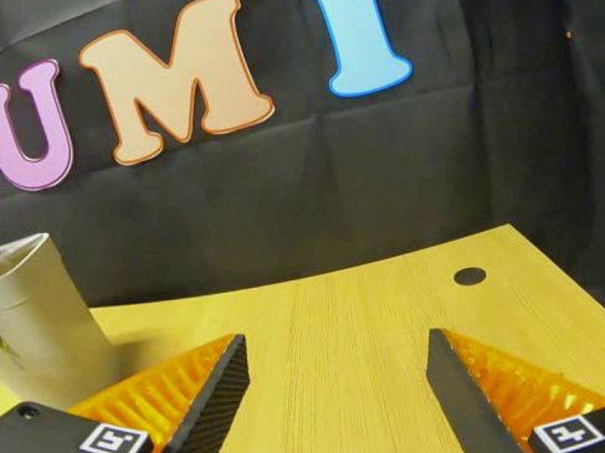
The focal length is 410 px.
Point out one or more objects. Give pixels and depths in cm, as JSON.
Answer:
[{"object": "bin", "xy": [22, 319], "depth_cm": 45.5}, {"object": "desk", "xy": [363, 331], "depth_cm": 60.8}]

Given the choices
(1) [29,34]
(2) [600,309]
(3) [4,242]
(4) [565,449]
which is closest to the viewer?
(4) [565,449]

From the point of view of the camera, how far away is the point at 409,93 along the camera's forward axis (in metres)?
0.759

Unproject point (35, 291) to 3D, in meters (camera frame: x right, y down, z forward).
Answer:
(-0.377, 0.111, 0.481)

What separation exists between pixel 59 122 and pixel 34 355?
1.926 feet

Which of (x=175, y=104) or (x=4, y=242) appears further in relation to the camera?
(x=4, y=242)

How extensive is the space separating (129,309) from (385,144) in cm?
72.4

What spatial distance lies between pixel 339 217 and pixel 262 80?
0.355 m

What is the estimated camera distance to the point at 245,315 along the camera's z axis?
75.4cm

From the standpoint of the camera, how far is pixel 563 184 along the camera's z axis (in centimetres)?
81.8

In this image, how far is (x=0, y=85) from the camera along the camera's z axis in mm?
731

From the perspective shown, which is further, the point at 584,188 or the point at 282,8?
the point at 584,188

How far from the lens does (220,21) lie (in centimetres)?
71.8

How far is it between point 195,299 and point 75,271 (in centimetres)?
33.5

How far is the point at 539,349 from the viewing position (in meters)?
0.432

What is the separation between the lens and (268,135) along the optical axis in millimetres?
792

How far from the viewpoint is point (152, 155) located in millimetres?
808

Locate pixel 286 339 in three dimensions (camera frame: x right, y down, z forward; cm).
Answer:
(-2.8, 21.0, 64.8)
